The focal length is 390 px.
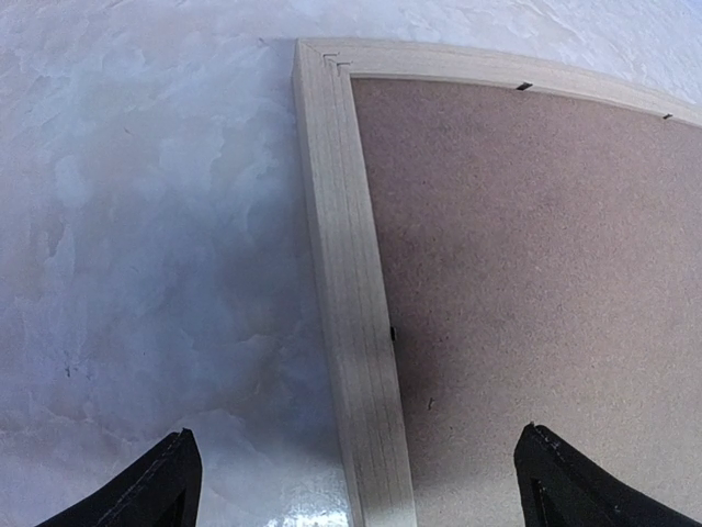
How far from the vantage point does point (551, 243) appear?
14.5 centimetres

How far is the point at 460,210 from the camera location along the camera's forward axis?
0.138 m

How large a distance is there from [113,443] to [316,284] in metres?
0.100

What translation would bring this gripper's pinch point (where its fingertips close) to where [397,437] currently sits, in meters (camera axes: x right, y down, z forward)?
(0.013, 0.005, 0.021)

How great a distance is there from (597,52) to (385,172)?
211 mm

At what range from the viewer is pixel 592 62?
20.2 cm

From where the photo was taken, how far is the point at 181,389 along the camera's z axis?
125 millimetres

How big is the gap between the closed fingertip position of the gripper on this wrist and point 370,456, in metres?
0.021

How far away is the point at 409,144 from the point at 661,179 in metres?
0.162

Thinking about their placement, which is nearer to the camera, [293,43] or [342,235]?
[342,235]

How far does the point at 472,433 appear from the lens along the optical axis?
0.127 metres

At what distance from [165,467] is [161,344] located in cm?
6.0

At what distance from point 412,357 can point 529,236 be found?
0.068 metres

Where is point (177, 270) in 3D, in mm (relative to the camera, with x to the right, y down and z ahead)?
(-64, 2, 132)

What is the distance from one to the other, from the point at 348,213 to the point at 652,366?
0.552 ft

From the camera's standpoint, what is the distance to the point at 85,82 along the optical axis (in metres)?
0.134

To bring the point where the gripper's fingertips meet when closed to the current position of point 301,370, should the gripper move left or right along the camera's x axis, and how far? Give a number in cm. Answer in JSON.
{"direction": "left", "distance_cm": 2.0}

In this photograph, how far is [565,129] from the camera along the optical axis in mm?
158

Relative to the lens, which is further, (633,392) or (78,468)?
(633,392)

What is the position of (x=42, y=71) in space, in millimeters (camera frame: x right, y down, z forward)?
(-151, -94, 129)

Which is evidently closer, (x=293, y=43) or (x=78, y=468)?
(x=78, y=468)

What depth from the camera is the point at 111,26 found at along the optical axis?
0.459 feet

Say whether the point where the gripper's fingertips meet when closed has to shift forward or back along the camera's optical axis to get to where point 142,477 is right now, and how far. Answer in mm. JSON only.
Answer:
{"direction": "back", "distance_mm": 27}

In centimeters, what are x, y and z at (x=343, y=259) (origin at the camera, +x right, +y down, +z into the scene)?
(-0.3, -0.1, 12.1)

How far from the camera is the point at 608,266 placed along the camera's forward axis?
0.495 feet
